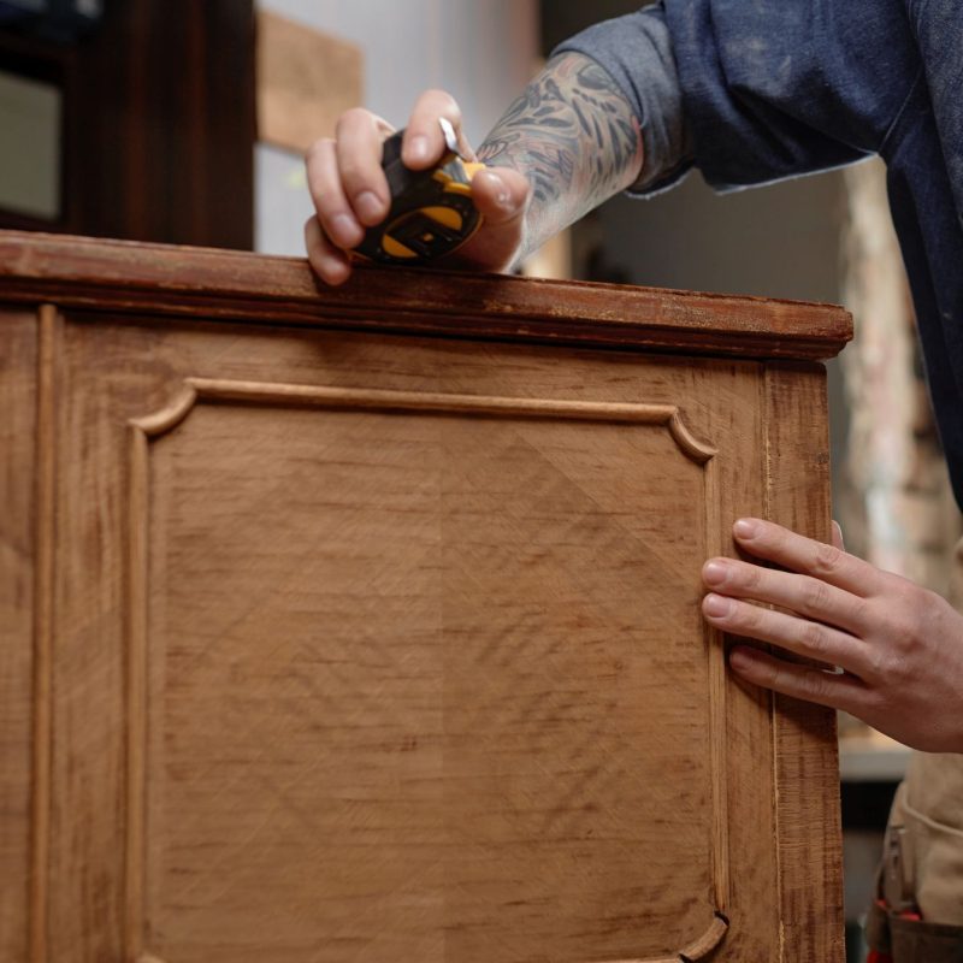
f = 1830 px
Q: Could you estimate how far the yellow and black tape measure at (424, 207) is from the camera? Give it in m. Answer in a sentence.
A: The yellow and black tape measure at (424, 207) sits about 0.962 m away.
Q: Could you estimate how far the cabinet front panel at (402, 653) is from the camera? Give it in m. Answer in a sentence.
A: The cabinet front panel at (402, 653) sits about 0.976 m away.
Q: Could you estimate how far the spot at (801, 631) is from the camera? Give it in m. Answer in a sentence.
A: The spot at (801, 631) sits about 1.026 m away.
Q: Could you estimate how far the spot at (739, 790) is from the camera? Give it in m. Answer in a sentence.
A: The spot at (739, 790) sits about 1.031 m away.
